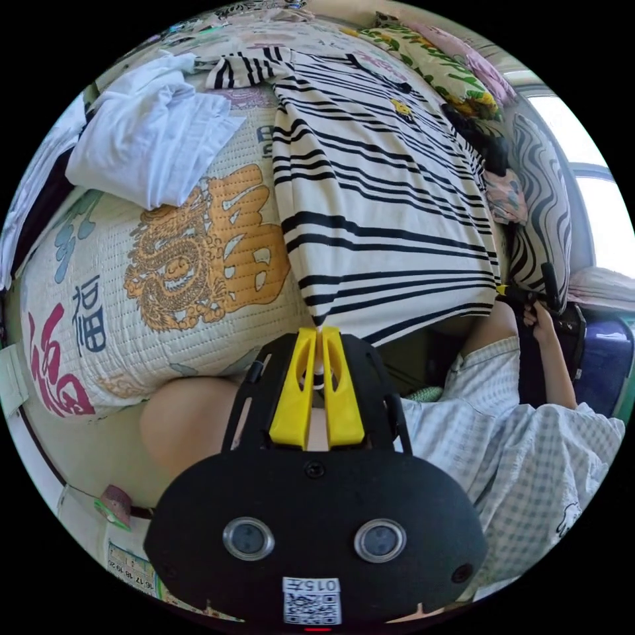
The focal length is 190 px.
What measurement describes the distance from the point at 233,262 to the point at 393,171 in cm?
23.5

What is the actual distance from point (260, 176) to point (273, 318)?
143 millimetres

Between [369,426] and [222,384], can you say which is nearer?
[369,426]

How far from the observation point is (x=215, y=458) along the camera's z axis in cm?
4.5

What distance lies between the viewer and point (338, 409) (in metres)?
0.070

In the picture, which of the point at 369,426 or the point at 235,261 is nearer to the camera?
the point at 369,426

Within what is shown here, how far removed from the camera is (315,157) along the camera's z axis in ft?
0.483

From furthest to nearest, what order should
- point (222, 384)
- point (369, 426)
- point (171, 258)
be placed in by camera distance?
1. point (222, 384)
2. point (171, 258)
3. point (369, 426)

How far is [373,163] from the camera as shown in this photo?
17.9 centimetres

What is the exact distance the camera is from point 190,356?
0.146m

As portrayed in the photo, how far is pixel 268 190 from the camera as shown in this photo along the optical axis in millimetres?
148

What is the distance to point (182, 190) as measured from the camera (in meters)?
0.110

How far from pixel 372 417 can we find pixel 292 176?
0.201 meters

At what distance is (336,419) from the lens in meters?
0.067

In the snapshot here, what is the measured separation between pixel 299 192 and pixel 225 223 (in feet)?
0.242

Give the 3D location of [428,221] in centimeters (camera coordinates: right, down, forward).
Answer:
(15.2, -14.6, 21.5)

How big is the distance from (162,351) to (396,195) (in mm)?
318

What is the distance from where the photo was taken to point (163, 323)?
0.129m

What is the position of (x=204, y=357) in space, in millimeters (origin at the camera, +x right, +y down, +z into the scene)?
(-112, 31, 154)

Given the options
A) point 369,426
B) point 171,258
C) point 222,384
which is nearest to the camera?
point 369,426

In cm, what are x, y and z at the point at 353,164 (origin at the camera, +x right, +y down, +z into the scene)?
(3.9, -19.6, 17.4)

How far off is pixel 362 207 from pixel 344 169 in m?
0.055
